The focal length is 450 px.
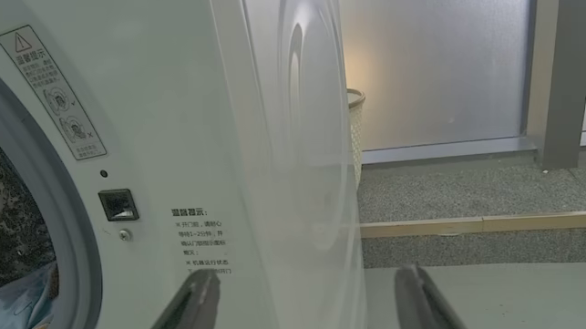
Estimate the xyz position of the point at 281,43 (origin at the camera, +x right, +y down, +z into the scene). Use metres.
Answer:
(-0.009, -0.085, 0.328)

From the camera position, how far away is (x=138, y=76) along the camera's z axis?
24.4 cm

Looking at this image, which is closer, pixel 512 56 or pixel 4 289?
pixel 4 289

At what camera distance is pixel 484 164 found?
3.752ft

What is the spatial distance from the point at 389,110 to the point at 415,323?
117.6 centimetres

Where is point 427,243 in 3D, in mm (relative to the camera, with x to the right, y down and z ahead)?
(295, 174, 967)

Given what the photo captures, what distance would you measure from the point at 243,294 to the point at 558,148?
1.03 meters

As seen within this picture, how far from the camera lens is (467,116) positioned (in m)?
1.20

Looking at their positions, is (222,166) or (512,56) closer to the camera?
(222,166)

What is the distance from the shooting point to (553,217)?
0.90 meters

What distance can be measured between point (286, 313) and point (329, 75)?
0.953ft

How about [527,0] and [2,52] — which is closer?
[2,52]

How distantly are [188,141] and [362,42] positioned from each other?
100.0 cm

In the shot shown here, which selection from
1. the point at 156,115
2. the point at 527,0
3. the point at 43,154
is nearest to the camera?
the point at 156,115

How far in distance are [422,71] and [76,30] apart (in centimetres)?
105.0

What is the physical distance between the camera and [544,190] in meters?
1.00

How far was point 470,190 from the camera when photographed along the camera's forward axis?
3.433ft

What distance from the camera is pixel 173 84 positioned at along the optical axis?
0.795ft

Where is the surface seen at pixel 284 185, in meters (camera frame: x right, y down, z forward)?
(-0.006, 0.015, 0.320)

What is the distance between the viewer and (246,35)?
0.860 ft

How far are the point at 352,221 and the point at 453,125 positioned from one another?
0.69 meters

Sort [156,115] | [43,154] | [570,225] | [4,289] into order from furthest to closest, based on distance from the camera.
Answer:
[570,225] > [4,289] > [43,154] > [156,115]

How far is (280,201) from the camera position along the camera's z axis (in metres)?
0.31
